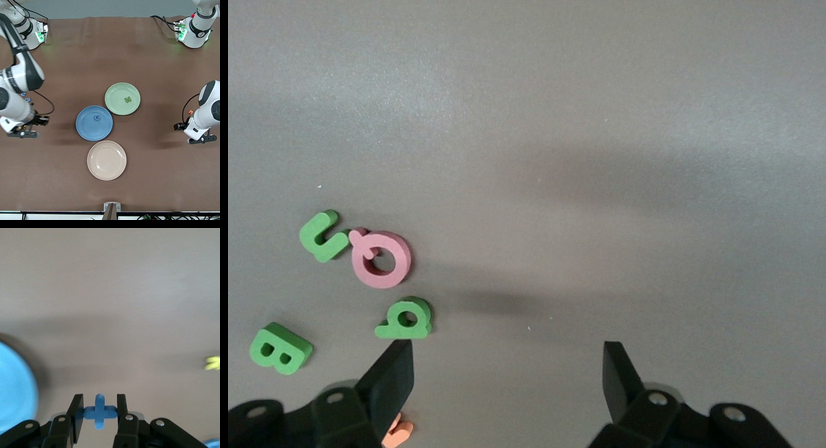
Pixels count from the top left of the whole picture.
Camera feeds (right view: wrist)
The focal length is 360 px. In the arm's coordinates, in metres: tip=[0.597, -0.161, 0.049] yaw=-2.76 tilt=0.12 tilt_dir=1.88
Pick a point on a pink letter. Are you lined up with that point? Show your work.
Pink letter: at (379, 257)
Going straight down, the gripper lands at: (513, 311)
Gap right in the picture ≈ -0.077 m
Gap up in the picture ≈ 0.035 m
Picture right, in the arm's axes = (cos(yaw), sin(yaw)) = (cos(-2.76), sin(-2.76)) = (-0.928, -0.372)
Picture up, in the arm's axes = (-sin(yaw), cos(yaw)) = (0.372, -0.928)
Move = gap right × picture right + gap up × picture up = -0.077 × (-0.928, -0.372) + 0.035 × (0.372, -0.928) = (0.084, -0.004) m
Target = tip + move = (0.597, -0.161) + (0.084, -0.004) = (0.681, -0.165) m
Length of the move = √(0.084² + (-0.004)²) = 0.084 m
Lined up (within 0.02 m)? 0.084 ≥ 0.02, so no
